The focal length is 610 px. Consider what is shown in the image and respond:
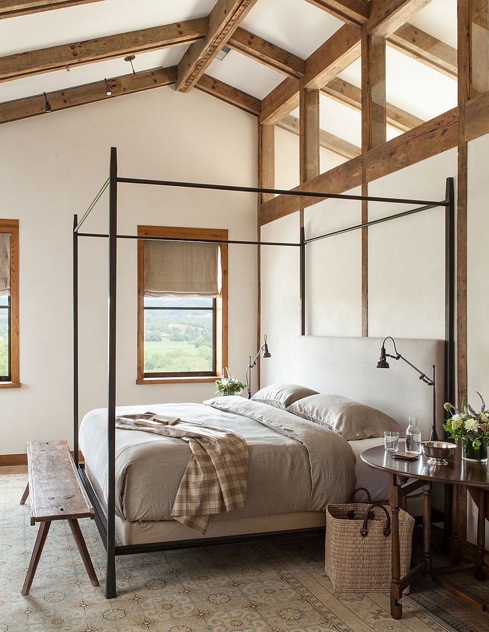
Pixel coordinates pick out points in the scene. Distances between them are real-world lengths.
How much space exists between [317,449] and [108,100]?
14.5 ft

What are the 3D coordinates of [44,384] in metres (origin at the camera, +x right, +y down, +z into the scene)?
(-1.98, 0.68, 6.05)

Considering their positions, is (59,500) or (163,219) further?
(163,219)

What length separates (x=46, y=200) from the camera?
6074 millimetres

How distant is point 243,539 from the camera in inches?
133

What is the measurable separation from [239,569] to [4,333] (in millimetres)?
3712

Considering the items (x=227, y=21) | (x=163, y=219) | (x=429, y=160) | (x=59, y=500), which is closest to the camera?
(x=59, y=500)

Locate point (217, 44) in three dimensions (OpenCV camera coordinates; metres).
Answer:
(-0.23, -2.32, 5.21)

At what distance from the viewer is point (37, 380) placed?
603 cm

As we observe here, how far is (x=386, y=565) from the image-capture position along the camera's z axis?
10.3 feet

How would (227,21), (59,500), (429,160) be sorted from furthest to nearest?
(227,21), (429,160), (59,500)

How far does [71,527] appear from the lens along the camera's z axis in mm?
3234

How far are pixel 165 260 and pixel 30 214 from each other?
1.41 meters

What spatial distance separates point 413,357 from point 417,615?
1.57 metres

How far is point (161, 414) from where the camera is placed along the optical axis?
14.5ft

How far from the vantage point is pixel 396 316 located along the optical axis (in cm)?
431

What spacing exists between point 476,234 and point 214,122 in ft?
12.7

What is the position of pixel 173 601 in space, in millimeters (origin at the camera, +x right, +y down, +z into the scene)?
(-356, 1423, 3043)

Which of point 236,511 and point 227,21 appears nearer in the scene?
point 236,511

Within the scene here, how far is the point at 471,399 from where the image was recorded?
353 centimetres

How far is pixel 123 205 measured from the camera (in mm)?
6289

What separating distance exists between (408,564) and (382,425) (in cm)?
100

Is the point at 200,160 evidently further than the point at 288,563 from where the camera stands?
Yes
